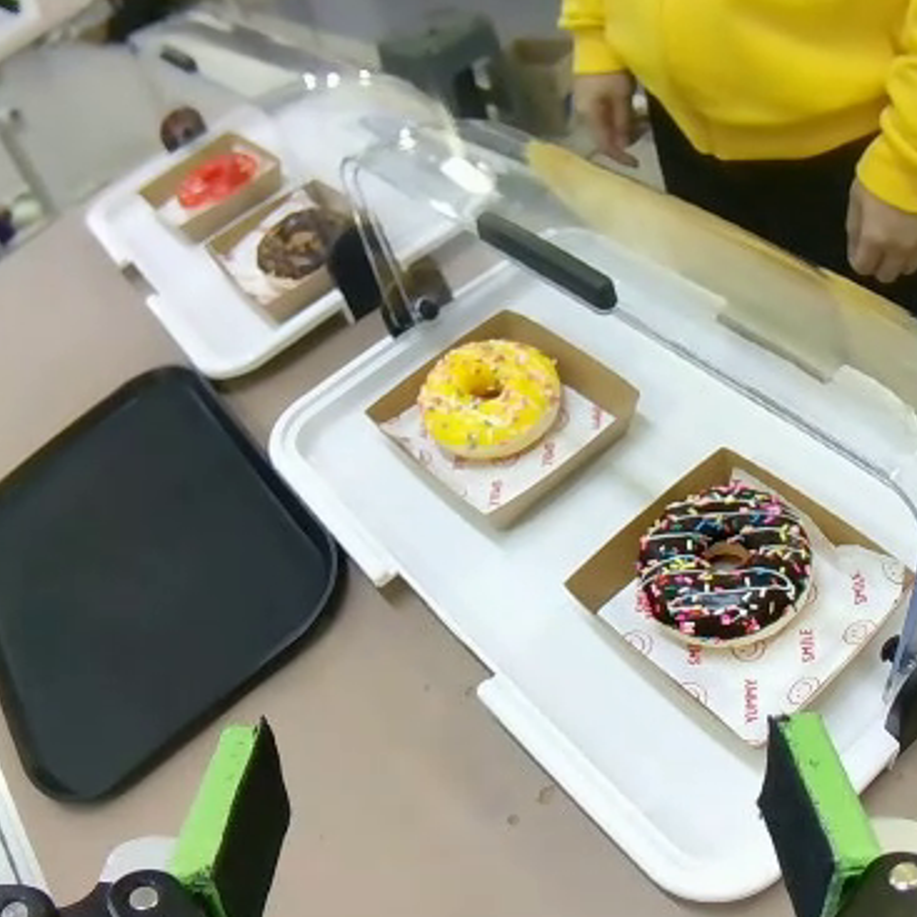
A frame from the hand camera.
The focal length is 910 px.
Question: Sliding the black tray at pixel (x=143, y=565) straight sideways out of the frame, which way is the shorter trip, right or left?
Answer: Left

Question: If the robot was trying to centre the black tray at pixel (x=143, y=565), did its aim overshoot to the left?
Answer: No

